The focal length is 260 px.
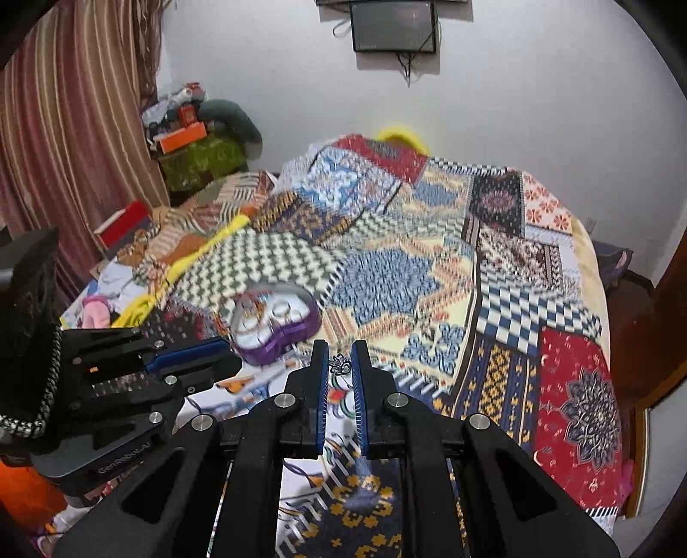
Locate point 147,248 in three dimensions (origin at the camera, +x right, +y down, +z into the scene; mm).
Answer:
(-651, -121, 750)

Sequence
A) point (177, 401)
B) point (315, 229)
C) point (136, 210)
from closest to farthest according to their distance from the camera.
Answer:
1. point (177, 401)
2. point (315, 229)
3. point (136, 210)

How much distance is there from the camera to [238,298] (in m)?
0.302

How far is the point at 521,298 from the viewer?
0.260m

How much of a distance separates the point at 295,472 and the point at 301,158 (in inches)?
25.93

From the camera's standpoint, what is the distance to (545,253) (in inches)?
16.48

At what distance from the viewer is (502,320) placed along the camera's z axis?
23.6cm

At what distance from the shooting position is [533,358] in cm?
21.2

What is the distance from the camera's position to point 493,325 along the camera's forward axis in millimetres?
235

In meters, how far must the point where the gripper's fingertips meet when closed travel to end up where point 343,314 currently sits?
0.172

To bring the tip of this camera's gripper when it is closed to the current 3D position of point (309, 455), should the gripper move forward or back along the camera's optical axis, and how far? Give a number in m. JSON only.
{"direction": "back", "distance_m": 0.065}

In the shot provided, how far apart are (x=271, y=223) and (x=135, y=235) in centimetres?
72.3

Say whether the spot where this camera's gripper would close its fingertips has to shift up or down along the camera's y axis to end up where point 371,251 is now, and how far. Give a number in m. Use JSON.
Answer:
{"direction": "up", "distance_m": 0.080}

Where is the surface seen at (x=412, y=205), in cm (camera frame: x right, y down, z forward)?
(17.1, -17.3, 55.2)

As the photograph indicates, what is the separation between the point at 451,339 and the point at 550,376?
125 mm

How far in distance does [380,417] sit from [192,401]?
24.2 centimetres

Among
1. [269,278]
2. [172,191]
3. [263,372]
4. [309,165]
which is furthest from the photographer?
[172,191]

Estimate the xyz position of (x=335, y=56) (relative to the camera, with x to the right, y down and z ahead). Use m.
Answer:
(0.003, -1.183, 1.000)

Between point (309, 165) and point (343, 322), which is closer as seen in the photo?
point (343, 322)

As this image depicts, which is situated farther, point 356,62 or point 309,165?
point 356,62

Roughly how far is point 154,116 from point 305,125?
1.083m

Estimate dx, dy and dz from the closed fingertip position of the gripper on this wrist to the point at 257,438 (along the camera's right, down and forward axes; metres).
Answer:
(-0.022, 0.005, -0.069)

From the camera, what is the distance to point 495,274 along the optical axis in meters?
0.313

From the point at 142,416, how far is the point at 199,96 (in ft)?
5.883

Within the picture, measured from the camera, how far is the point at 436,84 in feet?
3.084

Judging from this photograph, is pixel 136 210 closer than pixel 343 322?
No

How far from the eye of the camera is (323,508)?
0.132 meters
